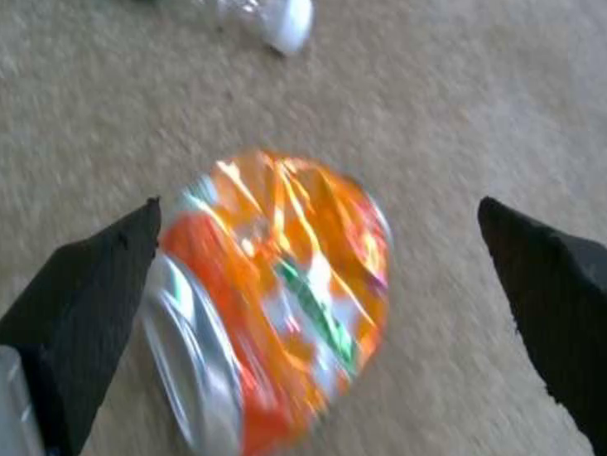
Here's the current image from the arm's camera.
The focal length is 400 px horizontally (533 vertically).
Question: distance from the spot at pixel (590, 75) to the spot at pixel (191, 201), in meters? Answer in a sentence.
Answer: The Euclidean distance from the spot at pixel (590, 75) to the spot at pixel (191, 201) measures 0.574 m.

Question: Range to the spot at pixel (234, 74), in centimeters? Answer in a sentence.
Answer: In this image, the depth of the spot at pixel (234, 74) is roughly 25.2 cm.

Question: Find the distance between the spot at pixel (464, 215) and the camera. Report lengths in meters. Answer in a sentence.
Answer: The spot at pixel (464, 215) is at a depth of 0.301 m.

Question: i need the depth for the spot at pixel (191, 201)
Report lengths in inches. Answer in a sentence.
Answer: The spot at pixel (191, 201) is at a depth of 6.3 in.

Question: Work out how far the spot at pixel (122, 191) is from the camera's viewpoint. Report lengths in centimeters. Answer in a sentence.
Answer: The camera sees the spot at pixel (122, 191) at a depth of 19.2 cm.

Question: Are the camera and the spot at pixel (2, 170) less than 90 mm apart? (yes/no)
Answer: No

